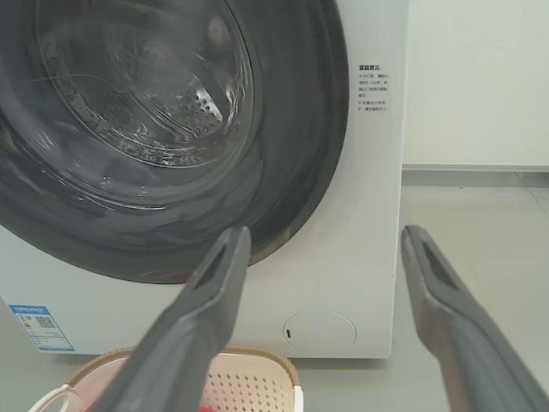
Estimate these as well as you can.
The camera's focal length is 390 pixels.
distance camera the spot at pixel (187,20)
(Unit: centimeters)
Roughly 42.0 cm.
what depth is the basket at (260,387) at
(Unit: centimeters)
Roughly 51.6 cm.
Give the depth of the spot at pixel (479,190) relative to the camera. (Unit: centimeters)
Roughly 107.2 cm.
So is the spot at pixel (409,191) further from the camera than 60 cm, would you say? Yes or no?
Yes.
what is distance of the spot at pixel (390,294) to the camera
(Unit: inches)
Roughly 20.5 in.
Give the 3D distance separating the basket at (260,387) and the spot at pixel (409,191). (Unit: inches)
Roughly 30.9 in.
